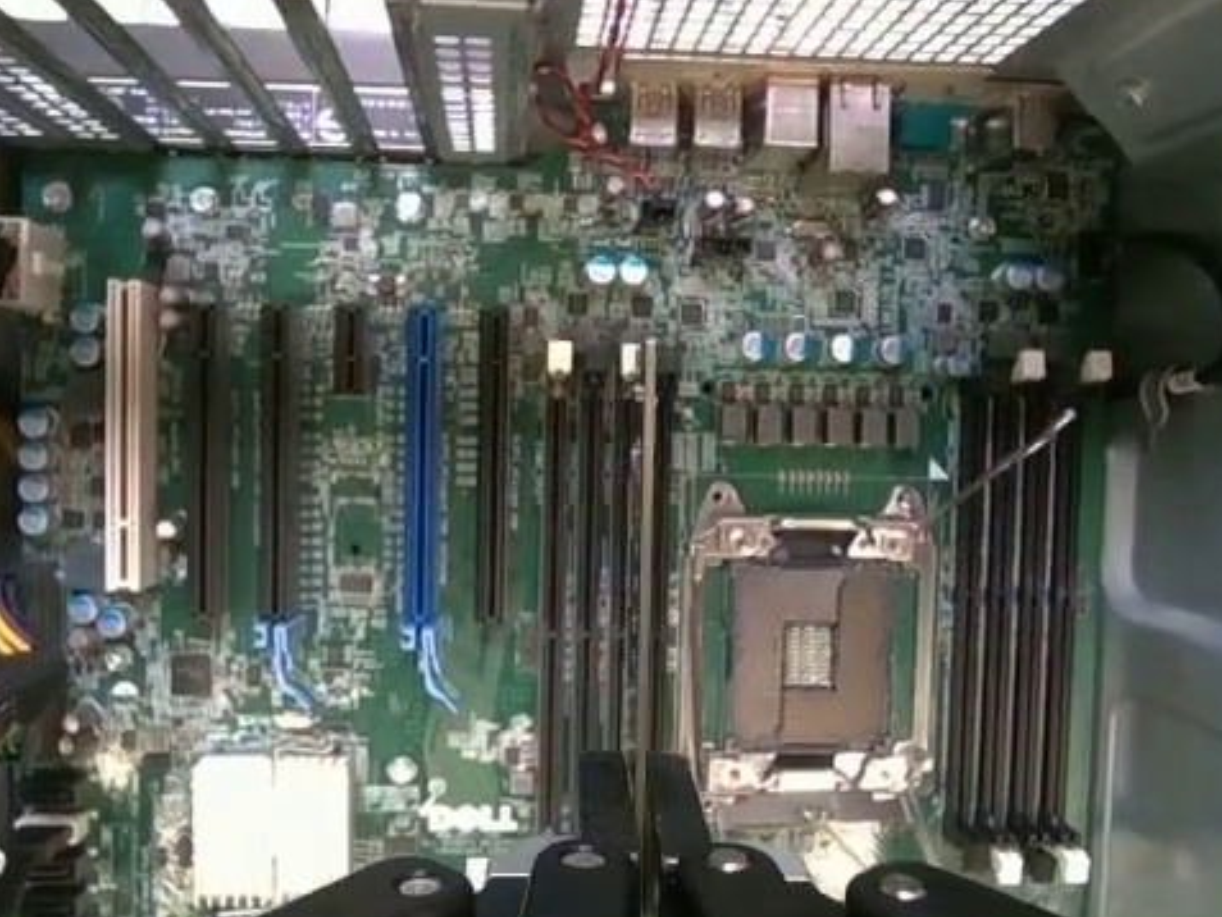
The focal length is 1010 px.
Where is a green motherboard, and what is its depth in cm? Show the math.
Pixel: (270, 718)
Endpoints: (32, 567), (945, 508)
Apparent span = sqrt((945 - 32)^2 + (567 - 508)^2) = 915 px
Actual span ≈ 26.8 cm
Distance = focal length * actual span / apparent span = 1010 * 26.8 / 915 = 29.6 cm
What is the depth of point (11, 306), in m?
0.268
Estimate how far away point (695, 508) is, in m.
0.299
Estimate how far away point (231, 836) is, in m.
0.290
